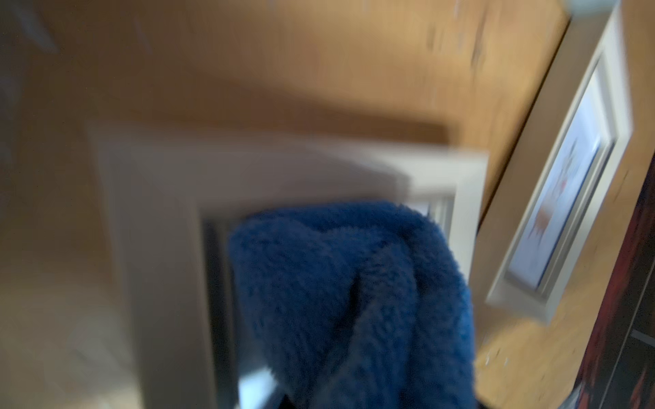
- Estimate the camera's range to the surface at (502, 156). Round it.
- Around 16cm.
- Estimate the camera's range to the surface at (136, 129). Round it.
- Around 6cm.
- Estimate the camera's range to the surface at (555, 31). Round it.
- Around 16cm.
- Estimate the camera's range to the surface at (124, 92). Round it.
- Around 6cm.
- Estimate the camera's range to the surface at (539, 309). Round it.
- Around 20cm.
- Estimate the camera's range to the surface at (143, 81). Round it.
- Around 6cm.
